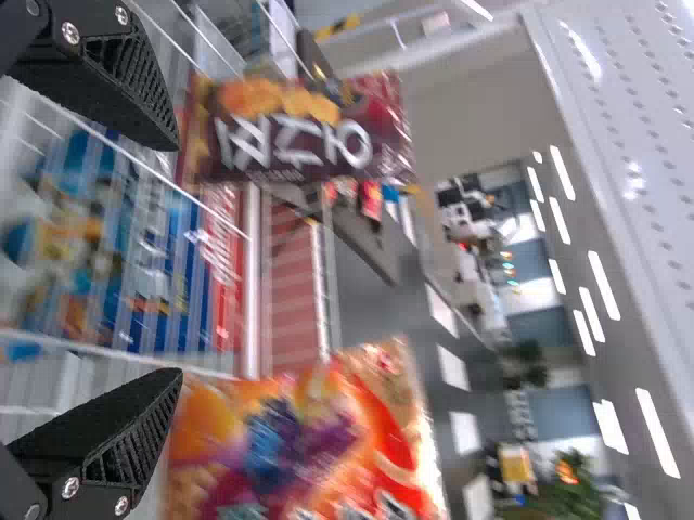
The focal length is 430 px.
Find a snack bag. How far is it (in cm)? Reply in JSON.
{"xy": [254, 129], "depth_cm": 42.3}
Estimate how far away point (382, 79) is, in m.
0.492
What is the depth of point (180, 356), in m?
0.408
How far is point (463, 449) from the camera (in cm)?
552.2
